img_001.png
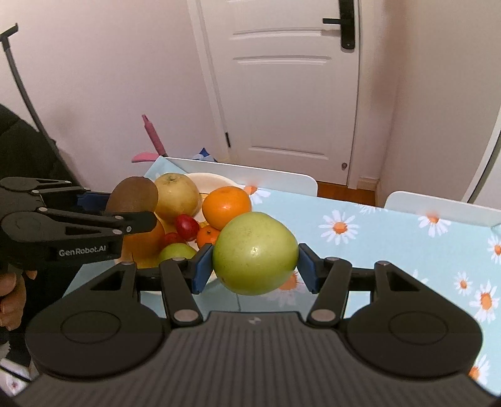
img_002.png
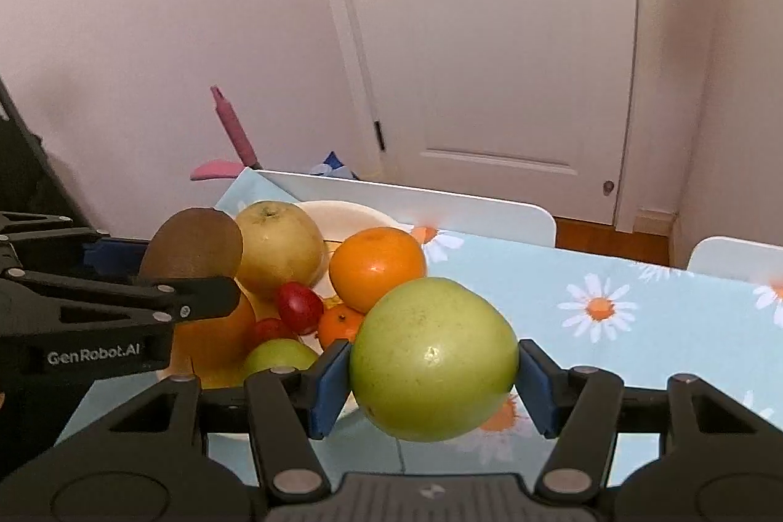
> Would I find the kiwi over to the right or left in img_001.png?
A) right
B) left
B)
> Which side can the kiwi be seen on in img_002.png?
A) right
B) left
B)
